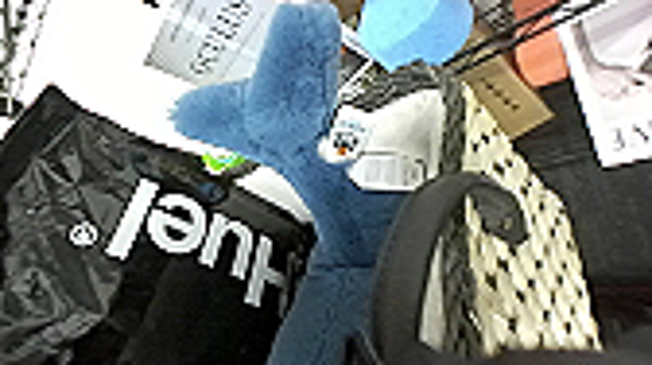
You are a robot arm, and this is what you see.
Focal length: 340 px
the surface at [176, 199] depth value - 0.291m.
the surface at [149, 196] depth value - 0.280m.
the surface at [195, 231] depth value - 0.295m.
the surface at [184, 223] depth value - 0.291m.
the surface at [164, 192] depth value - 0.287m.
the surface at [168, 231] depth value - 0.284m.
